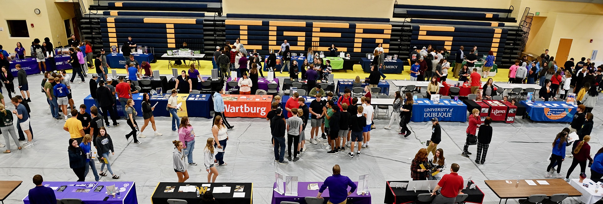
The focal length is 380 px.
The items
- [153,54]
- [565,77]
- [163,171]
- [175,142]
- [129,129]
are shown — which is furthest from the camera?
[153,54]

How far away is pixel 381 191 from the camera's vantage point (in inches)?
310

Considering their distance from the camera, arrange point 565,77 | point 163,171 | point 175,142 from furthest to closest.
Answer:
1. point 565,77
2. point 163,171
3. point 175,142

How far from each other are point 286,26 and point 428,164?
14.3 m

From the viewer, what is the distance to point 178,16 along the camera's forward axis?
20359 mm

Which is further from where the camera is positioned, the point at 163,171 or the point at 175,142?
the point at 163,171

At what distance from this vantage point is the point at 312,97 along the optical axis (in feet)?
39.1

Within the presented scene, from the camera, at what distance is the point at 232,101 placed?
38.3 feet

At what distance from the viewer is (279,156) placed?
29.4ft

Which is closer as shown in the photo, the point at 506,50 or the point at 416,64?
the point at 416,64

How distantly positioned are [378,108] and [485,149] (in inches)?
181

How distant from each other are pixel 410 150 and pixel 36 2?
19.4 metres

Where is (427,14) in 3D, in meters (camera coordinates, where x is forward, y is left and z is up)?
(21.84, -7.20, 5.01)

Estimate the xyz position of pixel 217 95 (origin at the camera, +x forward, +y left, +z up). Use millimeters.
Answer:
(9898, 2174, 158)

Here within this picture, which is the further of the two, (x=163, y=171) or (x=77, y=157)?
(x=163, y=171)

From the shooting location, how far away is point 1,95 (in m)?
9.87

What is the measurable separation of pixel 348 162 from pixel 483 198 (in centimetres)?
295

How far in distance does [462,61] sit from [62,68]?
18.6 metres

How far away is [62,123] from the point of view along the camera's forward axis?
10.9 m

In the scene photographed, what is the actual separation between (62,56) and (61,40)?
4.32 meters

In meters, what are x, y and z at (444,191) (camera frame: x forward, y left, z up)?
(6.46, -2.41, -1.52)

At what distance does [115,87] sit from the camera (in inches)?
457

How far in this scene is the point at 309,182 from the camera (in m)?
6.91
